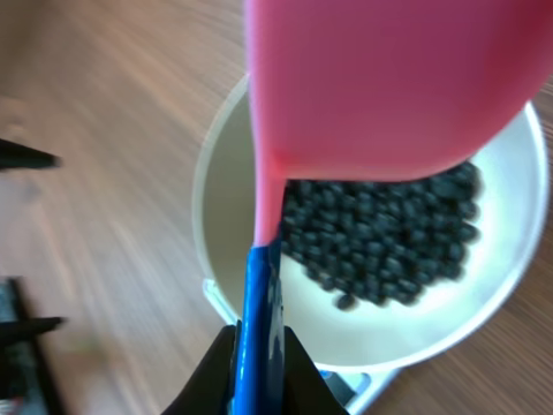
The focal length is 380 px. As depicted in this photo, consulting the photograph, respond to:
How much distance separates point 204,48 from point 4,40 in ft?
1.752

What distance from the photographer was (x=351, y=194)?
0.220 metres

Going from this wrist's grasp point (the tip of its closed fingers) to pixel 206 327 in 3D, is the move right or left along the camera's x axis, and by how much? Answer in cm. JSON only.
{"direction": "left", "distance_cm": 5.8}

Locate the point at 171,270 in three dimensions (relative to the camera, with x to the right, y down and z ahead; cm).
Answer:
(-10.6, 6.3, 36.9)

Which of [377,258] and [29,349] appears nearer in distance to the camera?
[377,258]

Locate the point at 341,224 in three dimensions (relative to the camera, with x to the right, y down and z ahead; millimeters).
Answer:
(38, 10, 223)

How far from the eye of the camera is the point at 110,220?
0.440 metres

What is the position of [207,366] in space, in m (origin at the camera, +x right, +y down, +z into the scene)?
(-0.013, 0.030, 0.069)

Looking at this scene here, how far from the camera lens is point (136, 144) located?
43.5 cm

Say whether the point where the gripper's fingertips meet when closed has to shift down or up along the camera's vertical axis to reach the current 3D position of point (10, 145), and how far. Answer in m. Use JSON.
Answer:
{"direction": "up", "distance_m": 0.069}

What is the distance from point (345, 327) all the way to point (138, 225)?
0.282 m

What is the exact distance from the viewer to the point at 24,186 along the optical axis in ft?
1.908

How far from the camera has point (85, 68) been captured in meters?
0.536

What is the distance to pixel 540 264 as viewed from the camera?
214mm

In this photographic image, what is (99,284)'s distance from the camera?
43.1cm

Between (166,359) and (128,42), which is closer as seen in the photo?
(166,359)

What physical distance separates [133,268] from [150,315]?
2.31 inches

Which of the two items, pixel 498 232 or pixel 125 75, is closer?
pixel 498 232

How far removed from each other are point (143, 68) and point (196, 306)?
0.983ft

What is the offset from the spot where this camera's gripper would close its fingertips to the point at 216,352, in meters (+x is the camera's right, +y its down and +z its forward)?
(-0.008, -0.005, -0.019)

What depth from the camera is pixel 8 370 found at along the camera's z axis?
17.87 inches

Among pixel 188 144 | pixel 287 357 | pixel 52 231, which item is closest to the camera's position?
pixel 287 357

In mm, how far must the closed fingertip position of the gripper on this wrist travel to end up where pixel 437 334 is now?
96

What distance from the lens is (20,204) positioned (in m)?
0.579

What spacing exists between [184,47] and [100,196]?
0.208m

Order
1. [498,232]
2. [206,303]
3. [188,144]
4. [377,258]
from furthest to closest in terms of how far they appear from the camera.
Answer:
[188,144] > [206,303] > [377,258] > [498,232]

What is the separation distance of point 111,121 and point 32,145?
0.219 m
